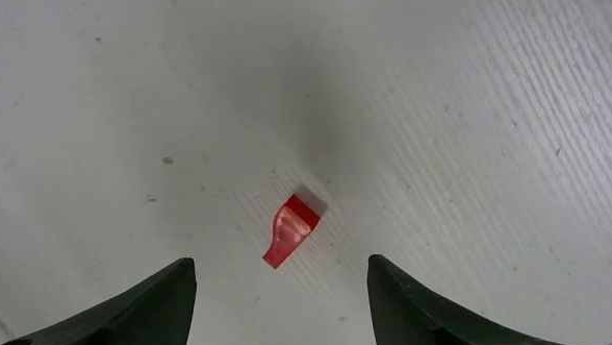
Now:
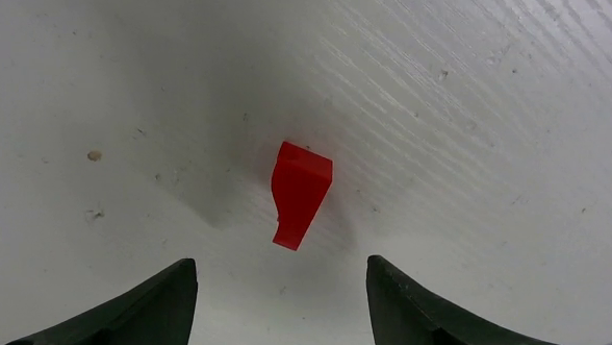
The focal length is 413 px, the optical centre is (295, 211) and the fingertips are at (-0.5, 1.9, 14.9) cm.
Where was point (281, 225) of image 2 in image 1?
[271, 248]
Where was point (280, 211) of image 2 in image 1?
[274, 238]
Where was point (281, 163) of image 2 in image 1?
[284, 208]
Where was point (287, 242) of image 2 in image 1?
[272, 261]
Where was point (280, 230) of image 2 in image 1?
[270, 251]
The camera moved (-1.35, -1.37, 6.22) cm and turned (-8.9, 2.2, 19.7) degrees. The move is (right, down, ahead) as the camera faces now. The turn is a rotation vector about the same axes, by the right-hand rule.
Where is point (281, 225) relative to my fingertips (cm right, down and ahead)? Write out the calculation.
Same point in image 1: (271, 248)
Lens distortion: small
Without the rotation = (271, 248) rotated by (8.9, -2.2, -19.7) degrees = (258, 194)
Disparity in y = 194 - 225 = -31 px
Pixels from centre = 194 - 211 = -17 px
Depth = (focal length · move down - pixels from centre · move ahead) / disparity = (413 · (-1.37) - (-17) · 6.22) / (-31) = (-565.81 - (-105.74)) / (-31) = -460.07 / (-31) = 14.8 cm
Right of the camera = (x - centre x) · depth / focal length = (281 - 295) · 14.8 / 413 = -0.5 cm
Down from the camera = (y - centre y) · depth / focal length = (225 - 211) · 14.8 / 413 = 0.5 cm
From the fingertips = (right, down, depth) - fingertips = (-0.5, 0.5, 14.8) - (-0.5, 1.9, 14.9) = (0.0, -1.4, -0.1) cm
Between the fingers? maybe
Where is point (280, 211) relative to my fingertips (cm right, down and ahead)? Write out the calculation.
Same point in image 1: (274, 238)
Lens distortion: small
Without the rotation = (274, 238) rotated by (8.9, -2.2, -19.7) degrees = (258, 183)
Disparity in y = 183 - 211 = -28 px
Pixels from centre = 183 - 211 = -28 px
Depth = (focal length · move down - pixels from centre · move ahead) / disparity = (413 · (-1.37) - (-28) · 6.22) / (-28) = (-565.81 - (-174.16)) / (-28) = -391.65 / (-28) = 14.0 cm
Right of the camera = (x - centre x) · depth / focal length = (280 - 295) · 14.0 / 413 = -0.5 cm
Down from the camera = (y - centre y) · depth / focal length = (211 - 211) · 14.0 / 413 = 0.0 cm
From the fingertips = (right, down, depth) - fingertips = (-0.5, 0.0, 14.0) - (-0.5, 1.9, 14.9) = (0.0, -1.9, -0.9) cm
Between the fingers? no
